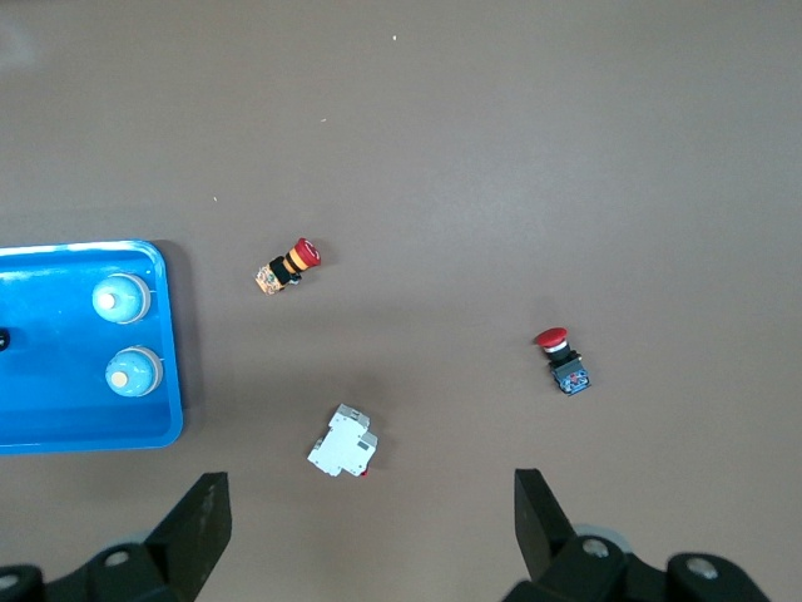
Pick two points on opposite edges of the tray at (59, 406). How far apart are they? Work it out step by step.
Physical size ≈ 26.1 cm
Edge pixels: (82, 244), (92, 449)
Size in pixels = √((92 - 82)² + (449 - 244)²) = 205 px
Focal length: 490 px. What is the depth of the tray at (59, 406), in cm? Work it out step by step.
Distance = focal length · physical size / size in pixels = 490 · 26.1 / 205 = 62.4 cm
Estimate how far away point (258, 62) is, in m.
0.580
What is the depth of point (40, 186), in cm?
61.0
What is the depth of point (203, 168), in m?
0.598
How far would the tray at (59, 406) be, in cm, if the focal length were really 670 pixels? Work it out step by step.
Distance = focal length · physical size / size in pixels = 670 · 26.1 / 205 = 85.3 cm
